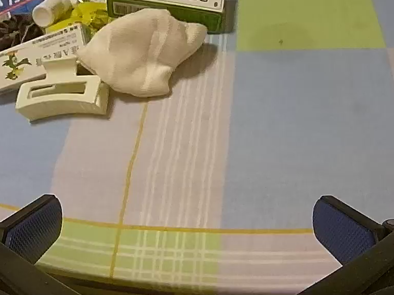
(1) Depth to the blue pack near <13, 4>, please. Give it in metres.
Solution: 0.427
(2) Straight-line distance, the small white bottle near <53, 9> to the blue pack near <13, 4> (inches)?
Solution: 2.9
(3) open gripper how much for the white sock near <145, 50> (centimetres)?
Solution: 7.4
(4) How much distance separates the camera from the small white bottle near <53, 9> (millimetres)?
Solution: 399
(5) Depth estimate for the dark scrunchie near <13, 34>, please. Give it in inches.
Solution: 16.2
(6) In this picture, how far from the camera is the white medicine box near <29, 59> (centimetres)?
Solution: 36.1
